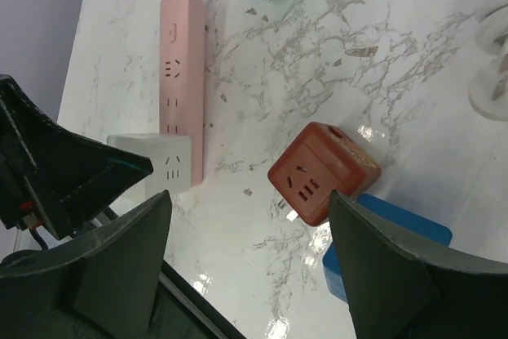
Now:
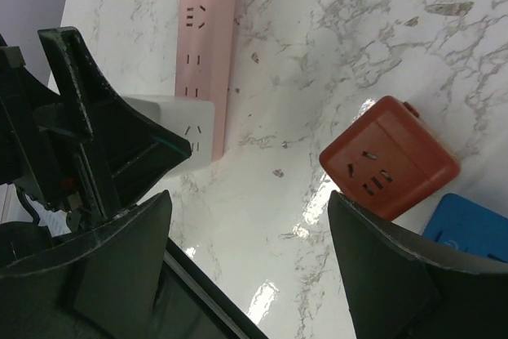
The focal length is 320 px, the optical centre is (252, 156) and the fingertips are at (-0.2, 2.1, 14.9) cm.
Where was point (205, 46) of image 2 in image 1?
[180, 92]
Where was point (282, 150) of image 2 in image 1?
[249, 172]
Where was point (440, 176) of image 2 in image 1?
[352, 182]
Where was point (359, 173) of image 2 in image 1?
[295, 183]
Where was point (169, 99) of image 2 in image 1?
[153, 135]
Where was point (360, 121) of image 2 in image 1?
[294, 143]
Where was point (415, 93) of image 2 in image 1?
[345, 118]
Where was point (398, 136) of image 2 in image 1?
[320, 152]
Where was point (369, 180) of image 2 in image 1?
[303, 188]
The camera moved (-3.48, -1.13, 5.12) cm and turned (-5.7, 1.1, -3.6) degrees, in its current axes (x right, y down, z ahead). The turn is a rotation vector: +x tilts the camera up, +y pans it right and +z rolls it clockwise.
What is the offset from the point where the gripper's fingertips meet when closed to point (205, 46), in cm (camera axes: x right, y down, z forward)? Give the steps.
Same point in image 1: (180, 92)
Lens distortion: small
Corrected for the turn = (180, 92) rotated by (5.7, -1.1, 3.6) degrees = (177, 53)
Shift in x = 177 - 205 = -28 px
Pixels from centre = 177 - 252 = -75 px
Depth = (focal length × move right - pixels from centre × move ahead) / shift = (320 × (-3.48) - (-75) × 5.12) / (-28) = (-1113.6 - (-384)) / (-28) = -729.6 / (-28) = 26.1 cm
Right of the camera = (x - centre x) × depth / focal length = (205 - 252) × 26.1 / 320 = -3.8 cm
Down from the camera = (y - centre y) × depth / focal length = (46 - 156) × 26.1 / 320 = -9.0 cm
Offset = (right, down, depth) - fingertips = (-3.8, -9.0, 26.1) - (-0.2, 2.1, 14.9) = (-3.6, -11.1, 11.2) cm
Is that point where the fingertips would close? no
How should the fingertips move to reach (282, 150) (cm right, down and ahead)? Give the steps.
Same point in image 1: (249, 172)
Lens distortion: small
Corrected for the turn = (249, 172) rotated by (5.7, -1.1, 3.6) degrees = (243, 140)
Shift in x = 243 - 282 = -39 px
Pixels from centre = 243 - 252 = -9 px
Depth = (focal length × move right - pixels from centre × move ahead) / shift = (320 × (-3.48) - (-9) × 5.12) / (-39) = (-1113.6 - (-46.08)) / (-39) = -1067.52 / (-39) = 27.4 cm
Right of the camera = (x - centre x) × depth / focal length = (282 - 252) × 27.4 / 320 = 2.6 cm
Down from the camera = (y - centre y) × depth / focal length = (150 - 156) × 27.4 / 320 = -0.5 cm
Offset = (right, down, depth) - fingertips = (2.6, -0.5, 27.4) - (-0.2, 2.1, 14.9) = (2.8, -2.6, 12.5) cm
Is that point where the fingertips would close? no
